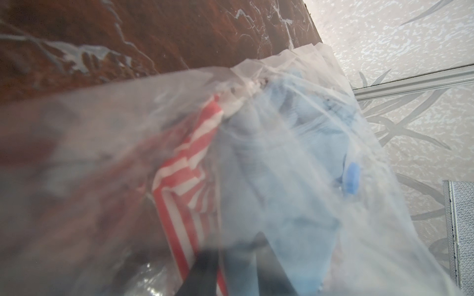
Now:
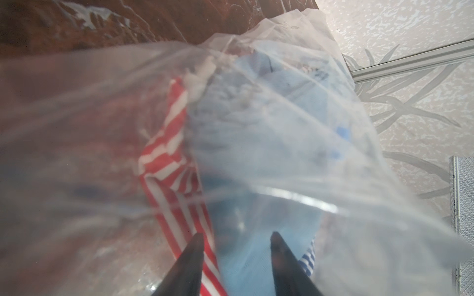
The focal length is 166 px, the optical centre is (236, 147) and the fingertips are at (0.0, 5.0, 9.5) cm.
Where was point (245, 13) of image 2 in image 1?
[254, 42]
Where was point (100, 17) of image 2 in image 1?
[94, 58]
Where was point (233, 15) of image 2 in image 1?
[242, 45]
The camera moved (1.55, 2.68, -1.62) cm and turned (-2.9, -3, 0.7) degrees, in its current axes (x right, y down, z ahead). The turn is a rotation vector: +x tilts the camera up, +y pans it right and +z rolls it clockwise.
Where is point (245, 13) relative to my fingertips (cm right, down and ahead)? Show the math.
Same point in image 1: (254, 42)
Lens distortion: small
Corrected for the turn = (254, 42) rotated by (2.9, 3, -0.7) degrees = (262, 29)
Shift in x = 262 − 245 = 17 px
Pixels from centre = 262 − 236 = 26 px
Depth = (focal length × move right − pixels from centre × move ahead) ÷ shift = (166 × 1.55 − 26 × (-1.62)) ÷ 17 = (257.3 − (-42.12)) ÷ 17 = 299.42 ÷ 17 = 17.6 cm
Right of the camera ≈ 1.0 cm
Down from the camera ≈ -13.3 cm
Offset = (right, down, depth) − fingertips = (1.0, -13.3, 17.6) − (0.0, 5.0, 9.5) = (1.0, -18.3, 8.1) cm
Between the fingers? no
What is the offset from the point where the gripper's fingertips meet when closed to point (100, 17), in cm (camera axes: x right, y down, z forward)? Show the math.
Same point in image 1: (94, 58)
Lens distortion: small, but non-square pixels can throw off triangulation
Depth by eye ≈ 9.2 cm
Right of the camera ≈ -7.6 cm
Down from the camera ≈ -6.7 cm
Offset = (right, down, depth) − fingertips = (-7.6, -6.7, 9.2) − (0.0, 5.0, 9.5) = (-7.6, -11.7, -0.3) cm
Between the fingers? no
